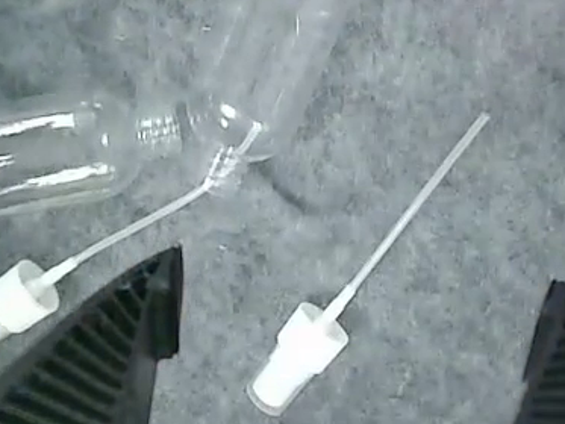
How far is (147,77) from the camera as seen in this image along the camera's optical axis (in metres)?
0.263

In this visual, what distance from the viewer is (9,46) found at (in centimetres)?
26.1

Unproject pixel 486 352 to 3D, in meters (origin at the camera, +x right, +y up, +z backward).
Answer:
(0.082, -0.056, -0.281)

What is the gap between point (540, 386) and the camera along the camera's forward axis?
0.102 m

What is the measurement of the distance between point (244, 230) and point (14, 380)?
180 millimetres

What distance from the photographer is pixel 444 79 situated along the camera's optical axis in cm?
26.4

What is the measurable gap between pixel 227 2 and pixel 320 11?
3.6 centimetres

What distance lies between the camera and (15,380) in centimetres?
9.6

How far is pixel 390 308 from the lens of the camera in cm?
27.9

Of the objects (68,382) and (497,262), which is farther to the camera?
(497,262)

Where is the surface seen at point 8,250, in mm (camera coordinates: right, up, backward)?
(-110, -15, -274)

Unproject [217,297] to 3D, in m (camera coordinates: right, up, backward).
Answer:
(-0.026, -0.035, -0.278)

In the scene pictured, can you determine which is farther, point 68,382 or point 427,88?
point 427,88

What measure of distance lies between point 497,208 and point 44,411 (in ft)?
0.710

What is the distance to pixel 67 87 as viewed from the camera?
0.863 feet

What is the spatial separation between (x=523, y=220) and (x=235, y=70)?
0.128 meters

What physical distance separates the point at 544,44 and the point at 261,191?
12.3 cm

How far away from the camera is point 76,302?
0.277 m

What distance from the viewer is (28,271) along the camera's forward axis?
0.871ft

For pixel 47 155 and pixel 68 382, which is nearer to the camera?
pixel 68 382
